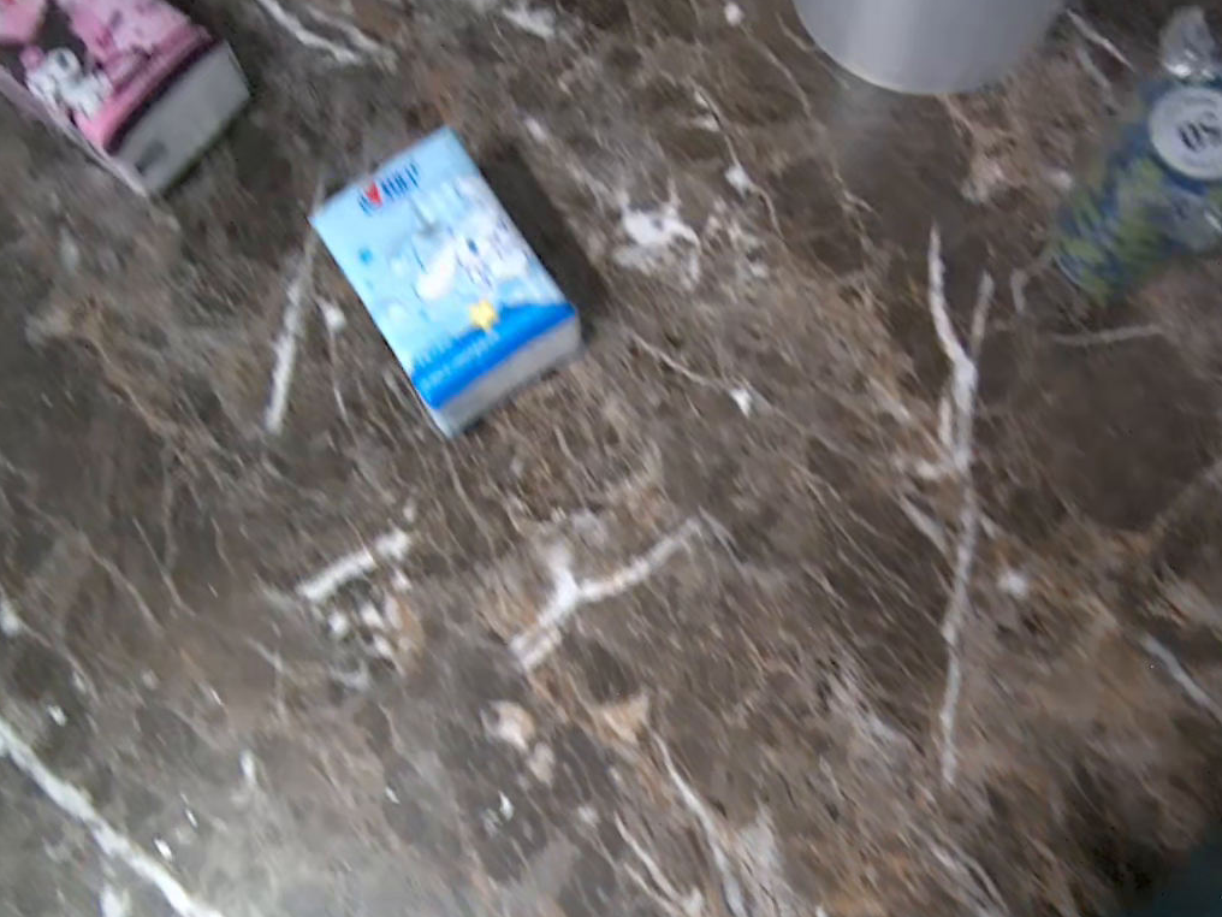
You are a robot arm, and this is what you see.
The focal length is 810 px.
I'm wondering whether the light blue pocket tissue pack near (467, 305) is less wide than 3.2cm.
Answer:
no
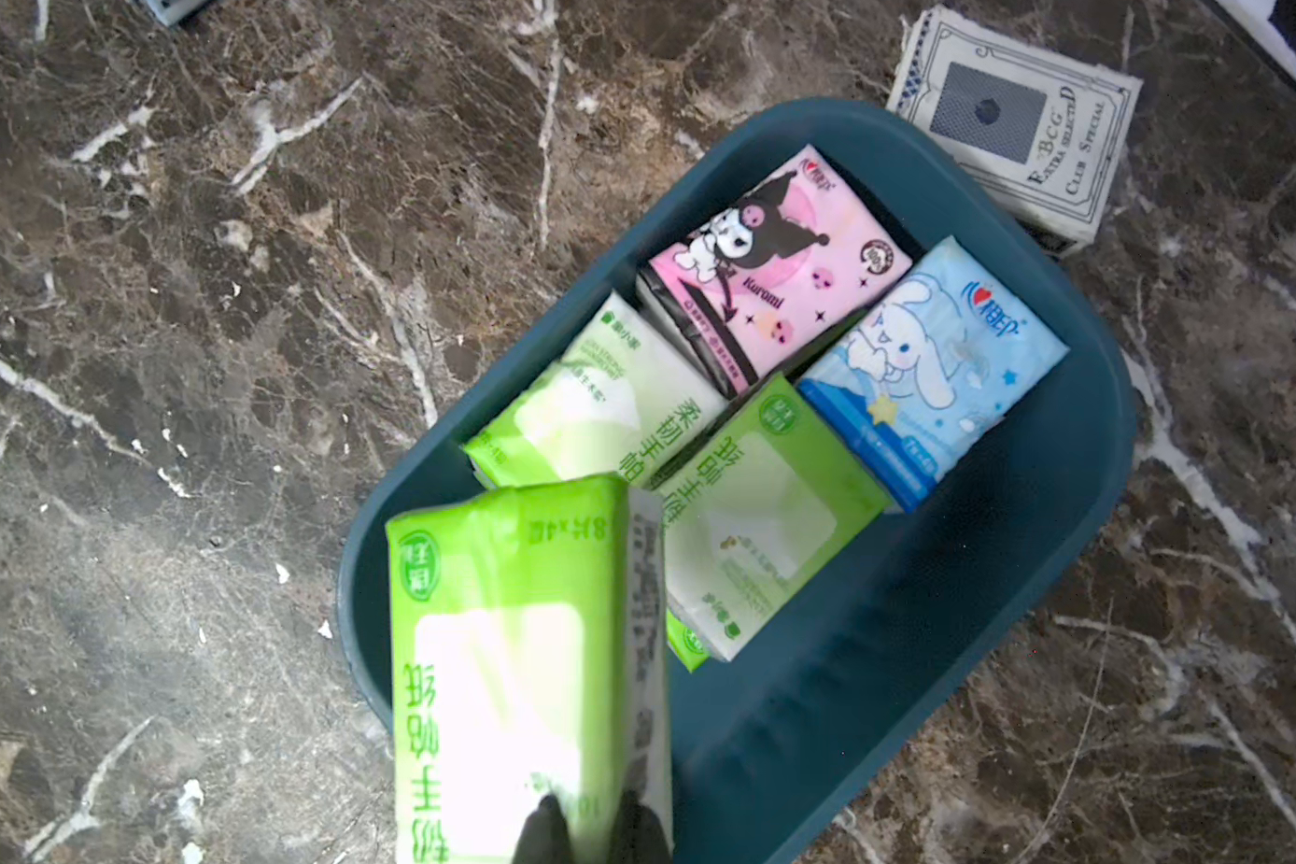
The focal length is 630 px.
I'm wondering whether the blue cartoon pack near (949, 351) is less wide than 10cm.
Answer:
yes
